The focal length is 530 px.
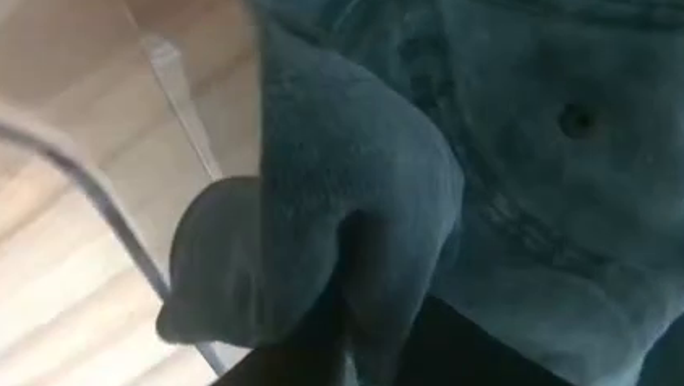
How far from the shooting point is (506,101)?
0.148 m

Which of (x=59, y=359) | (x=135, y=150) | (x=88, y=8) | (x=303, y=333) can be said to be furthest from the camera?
(x=59, y=359)

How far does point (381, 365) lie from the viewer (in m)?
0.090

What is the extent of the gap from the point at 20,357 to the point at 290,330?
0.567ft

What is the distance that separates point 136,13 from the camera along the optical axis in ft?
0.479

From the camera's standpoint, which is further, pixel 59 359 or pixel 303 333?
pixel 59 359

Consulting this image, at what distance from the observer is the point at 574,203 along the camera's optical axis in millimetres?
151

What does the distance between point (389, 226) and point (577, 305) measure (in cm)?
8.8

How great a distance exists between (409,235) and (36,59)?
0.390 ft

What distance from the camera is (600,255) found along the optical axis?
6.00 inches

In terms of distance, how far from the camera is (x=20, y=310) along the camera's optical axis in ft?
0.604

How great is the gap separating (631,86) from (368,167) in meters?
0.101

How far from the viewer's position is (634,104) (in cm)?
14.8

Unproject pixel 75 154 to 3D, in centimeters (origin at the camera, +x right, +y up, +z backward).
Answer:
(-8.4, 1.2, -16.1)

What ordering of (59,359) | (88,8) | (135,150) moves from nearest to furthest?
(88,8)
(135,150)
(59,359)

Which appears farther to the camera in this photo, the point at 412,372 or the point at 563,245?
the point at 563,245

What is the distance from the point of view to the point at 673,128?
0.150 meters

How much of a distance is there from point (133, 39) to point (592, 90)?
13.0 cm

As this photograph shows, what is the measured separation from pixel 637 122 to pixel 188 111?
0.133 meters

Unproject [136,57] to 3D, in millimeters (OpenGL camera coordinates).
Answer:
(-61, 40, -153)

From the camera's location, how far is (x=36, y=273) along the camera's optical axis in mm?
179

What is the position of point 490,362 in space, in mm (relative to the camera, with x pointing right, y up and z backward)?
(19, -22, -68)

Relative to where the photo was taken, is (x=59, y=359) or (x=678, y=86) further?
(x=59, y=359)
